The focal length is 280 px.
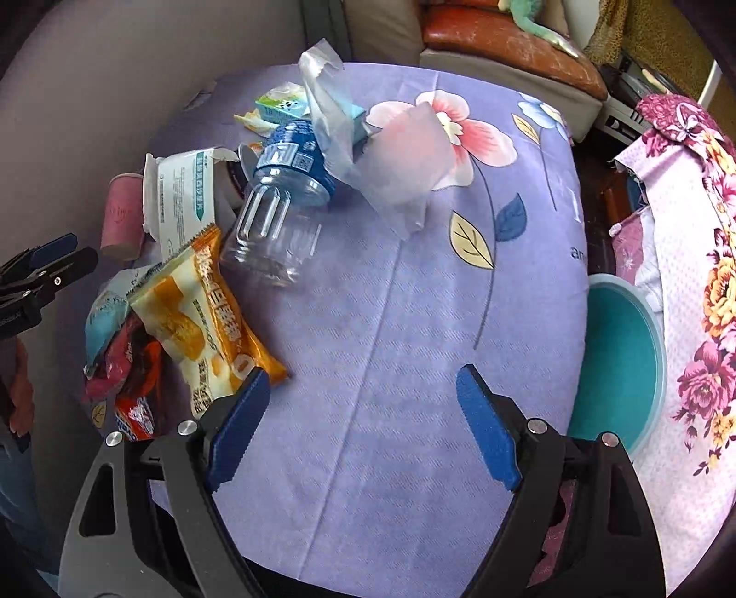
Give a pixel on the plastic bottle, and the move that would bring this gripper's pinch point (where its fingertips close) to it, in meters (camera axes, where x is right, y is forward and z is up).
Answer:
(281, 216), offset (-0.056, 0.047, 0.089)

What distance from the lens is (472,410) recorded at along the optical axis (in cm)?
9.5

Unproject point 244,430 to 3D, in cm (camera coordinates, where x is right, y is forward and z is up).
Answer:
(-4.1, 8.3, -4.6)

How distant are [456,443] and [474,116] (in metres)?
0.33

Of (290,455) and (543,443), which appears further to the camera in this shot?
(290,455)

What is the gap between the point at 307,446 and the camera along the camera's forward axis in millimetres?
176

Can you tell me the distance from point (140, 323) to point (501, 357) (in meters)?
0.29

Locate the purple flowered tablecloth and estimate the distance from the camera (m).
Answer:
(391,322), 0.199 m

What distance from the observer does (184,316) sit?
0.588 feet

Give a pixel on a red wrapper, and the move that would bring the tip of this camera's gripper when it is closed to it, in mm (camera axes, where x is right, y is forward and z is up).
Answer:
(134, 382), offset (-186, 35, -33)

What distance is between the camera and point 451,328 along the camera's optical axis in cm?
19.2

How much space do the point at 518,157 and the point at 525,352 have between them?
19.9 cm

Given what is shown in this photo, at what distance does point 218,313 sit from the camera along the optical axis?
0.546 feet

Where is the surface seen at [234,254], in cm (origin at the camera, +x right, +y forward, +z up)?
(-8.5, 17.1, 2.8)

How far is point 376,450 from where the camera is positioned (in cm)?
17.1

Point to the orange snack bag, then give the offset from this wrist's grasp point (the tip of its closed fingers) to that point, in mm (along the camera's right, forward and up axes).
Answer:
(207, 322), offset (-107, 42, 19)

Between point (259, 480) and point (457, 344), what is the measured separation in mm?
179

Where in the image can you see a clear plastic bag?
(391, 157)

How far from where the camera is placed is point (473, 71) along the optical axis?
0.62 metres

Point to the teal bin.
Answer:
[617, 364]

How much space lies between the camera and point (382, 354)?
192 mm

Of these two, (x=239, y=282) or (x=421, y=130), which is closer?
(x=421, y=130)
